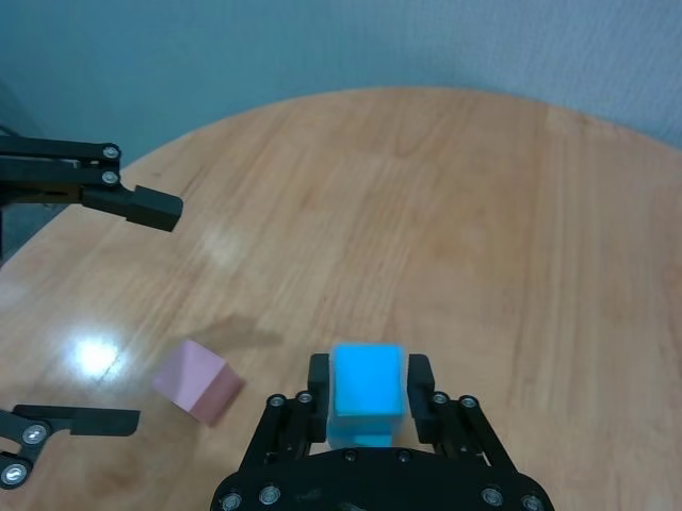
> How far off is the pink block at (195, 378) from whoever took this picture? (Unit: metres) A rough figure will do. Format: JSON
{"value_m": 0.22}
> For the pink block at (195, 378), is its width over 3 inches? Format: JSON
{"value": false}
